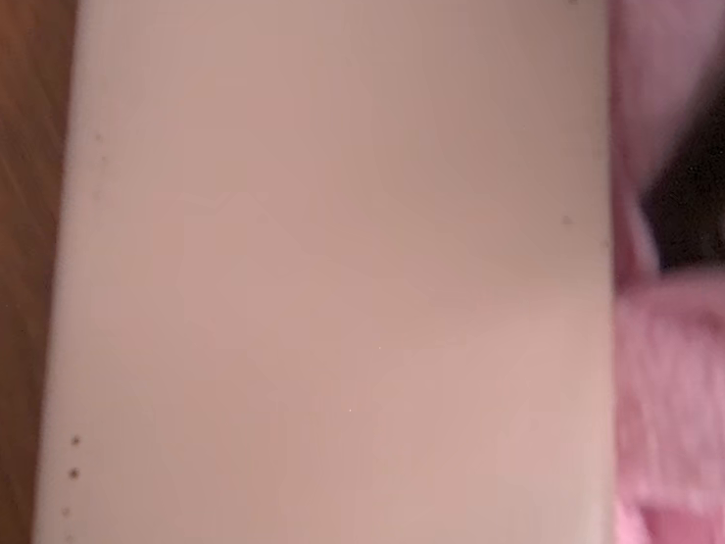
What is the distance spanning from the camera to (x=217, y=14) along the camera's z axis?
0.089 meters

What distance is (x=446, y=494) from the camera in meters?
0.079

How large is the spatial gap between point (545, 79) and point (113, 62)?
0.057 metres

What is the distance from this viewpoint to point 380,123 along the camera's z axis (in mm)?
87

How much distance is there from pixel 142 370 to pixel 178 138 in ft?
0.093

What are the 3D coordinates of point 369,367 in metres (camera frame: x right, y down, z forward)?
(0.001, 0.011, 0.081)

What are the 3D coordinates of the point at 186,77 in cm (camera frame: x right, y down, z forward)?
(-2.3, -2.4, 8.7)

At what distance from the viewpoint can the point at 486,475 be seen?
0.080 m

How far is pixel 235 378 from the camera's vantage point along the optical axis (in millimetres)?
79

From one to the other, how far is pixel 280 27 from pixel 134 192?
0.093ft

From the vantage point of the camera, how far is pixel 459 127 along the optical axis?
0.088 meters

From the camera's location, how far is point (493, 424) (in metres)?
0.081

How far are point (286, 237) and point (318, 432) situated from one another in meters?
0.023

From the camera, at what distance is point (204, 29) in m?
0.089

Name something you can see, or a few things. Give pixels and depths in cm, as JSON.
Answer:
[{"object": "case", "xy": [316, 281], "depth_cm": 8.2}]
